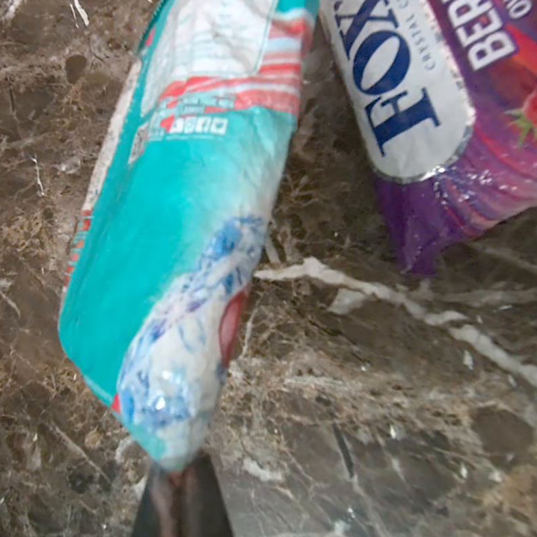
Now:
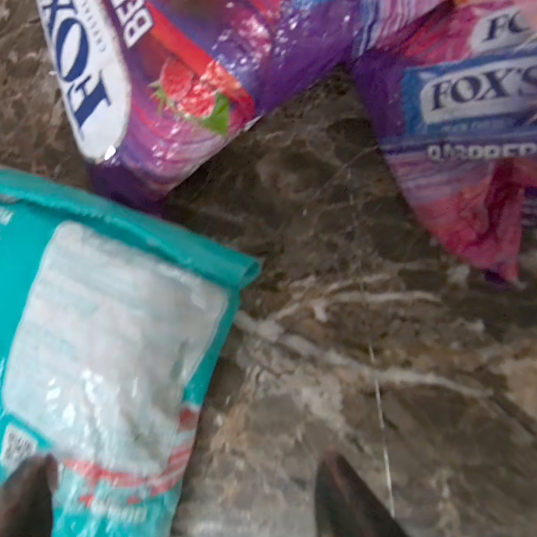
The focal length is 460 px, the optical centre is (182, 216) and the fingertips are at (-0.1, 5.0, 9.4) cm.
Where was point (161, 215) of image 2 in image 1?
[443, 248]
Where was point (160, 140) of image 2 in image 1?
[510, 172]
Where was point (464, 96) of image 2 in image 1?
out of view
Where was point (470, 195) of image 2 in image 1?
out of view
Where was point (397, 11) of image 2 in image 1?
out of view
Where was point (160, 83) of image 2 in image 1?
[523, 112]
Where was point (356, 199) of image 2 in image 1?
out of view
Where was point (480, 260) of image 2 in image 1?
out of view
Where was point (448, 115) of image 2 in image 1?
out of view
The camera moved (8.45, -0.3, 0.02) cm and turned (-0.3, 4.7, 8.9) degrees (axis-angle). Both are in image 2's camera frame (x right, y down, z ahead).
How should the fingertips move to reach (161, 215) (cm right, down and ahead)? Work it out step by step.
Match in image 1: (443, 248)
Lens distortion: small
With the camera's turn undone = (443, 248) rotated by (0.3, -4.7, -8.9) degrees = (397, 208)
Parallax in x = 397 − 161 = 236 px
Pixels from centre = 397 − 182 = 215 px
Depth = (focal length × move right − pixels from centre × move ahead) ÷ parallax = (460 × 8.45 − 215 × 0.02) ÷ 236 = (3887 − 4.3) ÷ 236 = 3882.7 ÷ 236 = 16.5 cm
Right of the camera = (x − centre x) × depth ÷ focal length = (161 − 182) × 16.5 ÷ 460 = -0.8 cm
Down from the camera = (y − centre y) × depth ÷ focal length = (215 − 216) × 16.5 ÷ 460 = 0.0 cm
Offset = (right, down, depth) − fingertips = (-0.8, 0.0, 16.5) − (-0.1, 5.0, 9.4) = (-0.7, -5.0, 7.1) cm
If I closed now, would that point be between the fingertips? no
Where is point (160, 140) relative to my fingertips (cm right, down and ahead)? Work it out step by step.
Match in image 1: (510, 172)
Lens distortion: small
With the camera's turn undone = (510, 172) rotated by (0.3, -4.7, -8.9) degrees = (446, 127)
Parallax in x = 446 − 160 = 286 px
Pixels from centre = 446 − 182 = 264 px
Depth = (focal length × move right − pixels from centre × move ahead) ÷ parallax = (460 × 8.45 − 264 × 0.02) ÷ 286 = (3887 − 5.28) ÷ 286 = 3881.72 ÷ 286 = 13.6 cm
Right of the camera ≈ -0.6 cm
Down from the camera ≈ -2.1 cm
Offset = (right, down, depth) − fingertips = (-0.6, -2.1, 13.6) − (-0.1, 5.0, 9.4) = (-0.5, -7.1, 4.2) cm
If I closed now, would that point be between the fingertips? no
